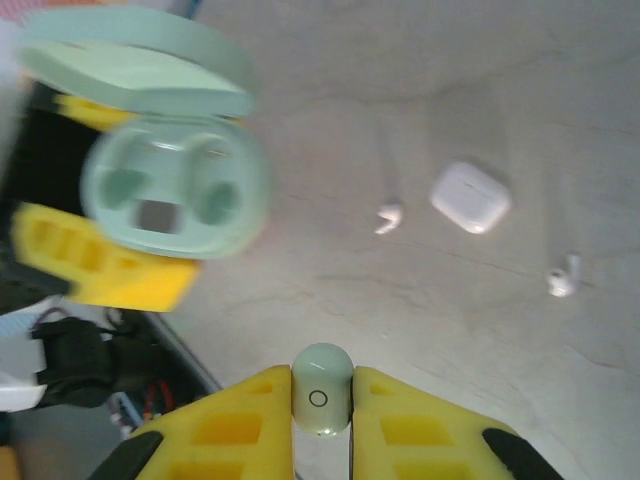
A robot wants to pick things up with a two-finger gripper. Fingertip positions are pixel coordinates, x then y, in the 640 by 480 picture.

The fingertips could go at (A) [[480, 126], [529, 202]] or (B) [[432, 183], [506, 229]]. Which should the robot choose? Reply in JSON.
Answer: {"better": "B", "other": "slips"}

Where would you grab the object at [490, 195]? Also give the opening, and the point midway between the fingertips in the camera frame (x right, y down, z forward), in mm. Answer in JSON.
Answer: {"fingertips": [[445, 230], [498, 168]], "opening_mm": 65, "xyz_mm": [129, -34, 325]}

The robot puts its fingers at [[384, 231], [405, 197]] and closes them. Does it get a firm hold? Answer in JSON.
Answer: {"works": true}

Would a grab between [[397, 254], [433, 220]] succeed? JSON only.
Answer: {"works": false, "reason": "misses"}

